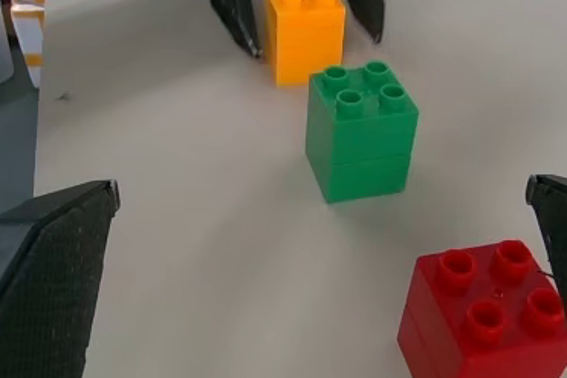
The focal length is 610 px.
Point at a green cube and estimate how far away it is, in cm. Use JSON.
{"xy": [362, 118], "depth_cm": 20.4}
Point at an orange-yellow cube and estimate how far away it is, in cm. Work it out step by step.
Location: (304, 11)
Edges: (267, 30), (342, 28)
Size in the image = sqrt((342 - 267)**2 + (30 - 28)**2) = 75 px
Physical size ~ 3.4 cm
Distance from the camera = focal length * physical size / size in the image = 610 * 3.4 / 75 = 27.7 cm
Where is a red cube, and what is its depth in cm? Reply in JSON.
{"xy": [485, 342], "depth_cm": 13.6}
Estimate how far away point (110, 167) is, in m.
0.239
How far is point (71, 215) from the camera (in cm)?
8.3
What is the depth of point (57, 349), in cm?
7.5
